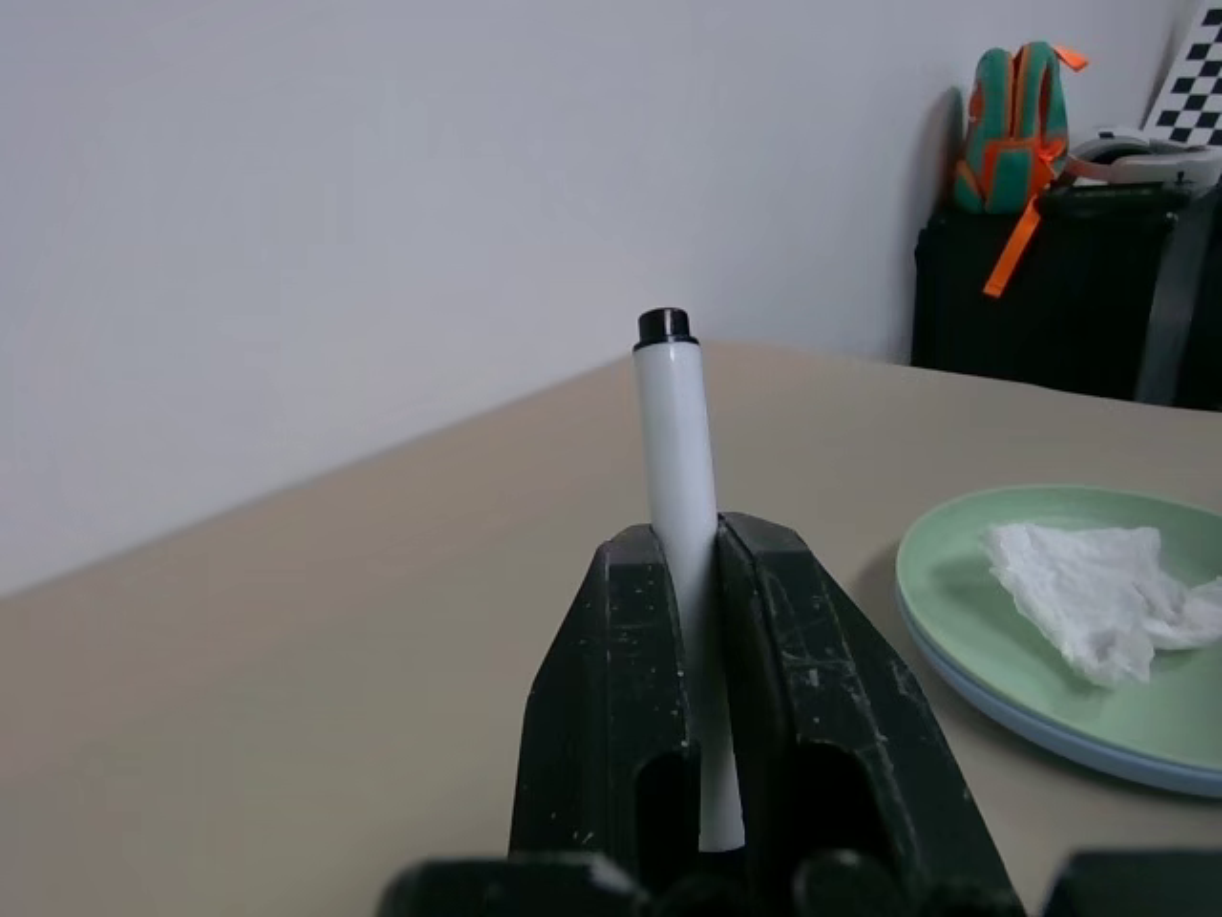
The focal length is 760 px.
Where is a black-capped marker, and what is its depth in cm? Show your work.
Pixel: (676, 526)
Edges: (662, 308), (719, 852)
Size in pixels = sqrt((719 - 662)**2 + (852 - 308)**2) = 547 px
Real size ~ 6.4 cm
Depth = focal length * real size / size in pixels = 760 * 6.4 / 547 = 8.9 cm
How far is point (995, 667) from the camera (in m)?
0.293
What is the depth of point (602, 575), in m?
0.078
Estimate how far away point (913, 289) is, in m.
1.169
